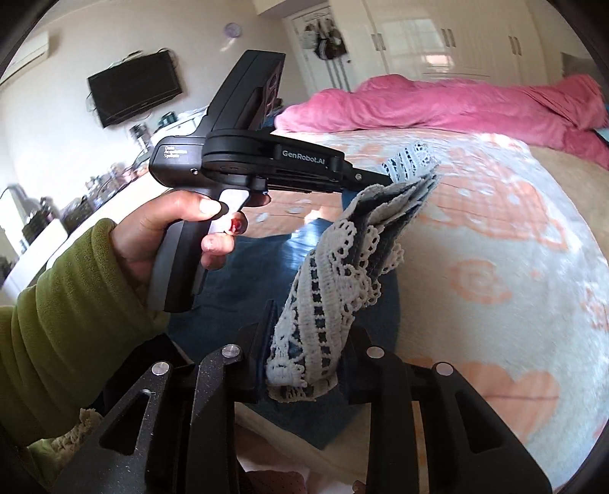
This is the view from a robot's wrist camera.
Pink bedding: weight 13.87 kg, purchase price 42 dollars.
Depth estimate for the point at x=247, y=281, please. Use cm.
27.3 centimetres.

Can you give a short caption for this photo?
Holding lace-trimmed fabric over a bed

In this photo, does the spot at x=189, y=304 lie less than 10 centimetres from the point the shot was taken from? (yes/no)
No.

Please determine how far apart the point at x=247, y=281 and the spot at x=239, y=384 are. Use cm.
21.2 centimetres.

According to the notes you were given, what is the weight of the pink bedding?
13.87 kg

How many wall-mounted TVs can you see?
There is one wall-mounted TV.

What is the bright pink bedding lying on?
The bed

